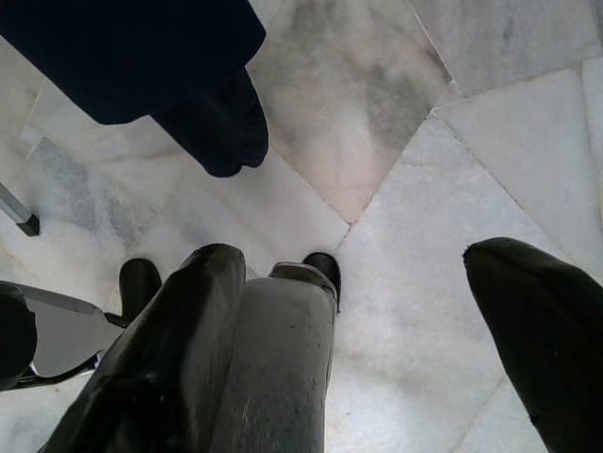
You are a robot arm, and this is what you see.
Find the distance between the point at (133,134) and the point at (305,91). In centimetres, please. Around 31.0 centimeters.
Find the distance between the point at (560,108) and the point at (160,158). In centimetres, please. Around 67.7 centimeters.
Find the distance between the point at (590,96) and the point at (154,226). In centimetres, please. Around 76.1 centimeters.
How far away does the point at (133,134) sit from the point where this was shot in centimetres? Close to 66.6 centimeters.
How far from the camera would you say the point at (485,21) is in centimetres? I'd estimate 63.8 centimeters.
